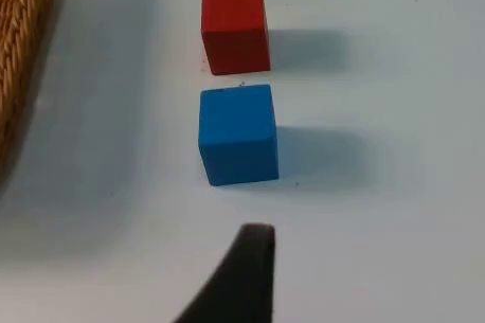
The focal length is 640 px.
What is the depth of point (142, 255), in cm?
42.4
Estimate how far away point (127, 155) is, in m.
0.473
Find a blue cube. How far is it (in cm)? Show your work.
Position in the image: (238, 132)
Opposite edges: (232, 88), (241, 182)
Size in pixels = sqrt((241 - 232)^2 + (182 - 88)^2) = 94 px
Actual size: about 6.6 cm
Distance = focal length * actual size / size in pixels = 640 * 6.6 / 94 = 44.9 cm
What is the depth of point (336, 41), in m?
0.530
